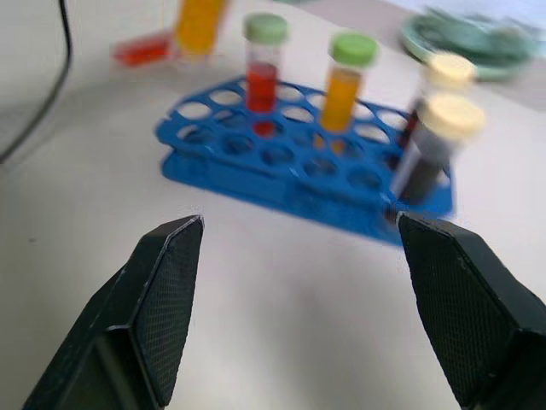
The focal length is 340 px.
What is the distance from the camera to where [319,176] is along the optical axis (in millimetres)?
266

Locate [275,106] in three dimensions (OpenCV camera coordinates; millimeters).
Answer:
(6, -89, 306)

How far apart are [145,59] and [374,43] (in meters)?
0.296

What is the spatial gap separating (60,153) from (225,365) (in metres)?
0.242

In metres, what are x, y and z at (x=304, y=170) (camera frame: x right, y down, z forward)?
(0.027, -0.027, 0.263)

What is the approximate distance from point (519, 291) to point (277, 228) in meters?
0.217

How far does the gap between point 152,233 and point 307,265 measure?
18.9 centimetres

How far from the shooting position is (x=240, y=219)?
278 mm

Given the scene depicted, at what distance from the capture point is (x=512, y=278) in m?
0.064

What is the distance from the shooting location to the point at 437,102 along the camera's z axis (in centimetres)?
20.1

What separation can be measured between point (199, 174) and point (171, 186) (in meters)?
0.026

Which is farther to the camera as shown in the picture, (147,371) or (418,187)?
(418,187)

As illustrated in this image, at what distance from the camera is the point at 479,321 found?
6.4 centimetres

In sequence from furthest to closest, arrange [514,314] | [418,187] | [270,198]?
1. [270,198]
2. [418,187]
3. [514,314]

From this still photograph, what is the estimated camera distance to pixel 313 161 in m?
0.271

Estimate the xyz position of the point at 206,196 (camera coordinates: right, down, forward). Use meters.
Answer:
(-0.054, -0.007, 0.291)

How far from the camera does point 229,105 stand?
0.305m

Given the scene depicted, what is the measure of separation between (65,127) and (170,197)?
0.464 feet

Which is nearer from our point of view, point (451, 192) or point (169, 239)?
point (169, 239)

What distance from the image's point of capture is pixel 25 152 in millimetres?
303

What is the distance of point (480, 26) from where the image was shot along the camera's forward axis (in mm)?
456

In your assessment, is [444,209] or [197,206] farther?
[197,206]

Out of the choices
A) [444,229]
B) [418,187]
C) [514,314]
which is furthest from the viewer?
[418,187]
